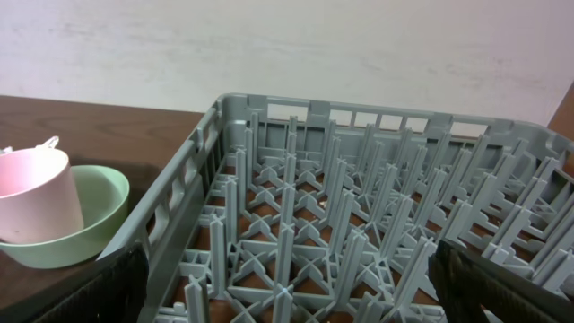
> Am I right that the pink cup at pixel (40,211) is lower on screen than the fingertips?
No.
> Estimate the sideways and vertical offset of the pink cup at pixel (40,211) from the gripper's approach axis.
It's 20.2 cm to the left and 6.6 cm down.
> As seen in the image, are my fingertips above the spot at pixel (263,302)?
Yes.
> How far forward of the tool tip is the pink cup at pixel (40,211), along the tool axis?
About 12.6 cm, forward only.
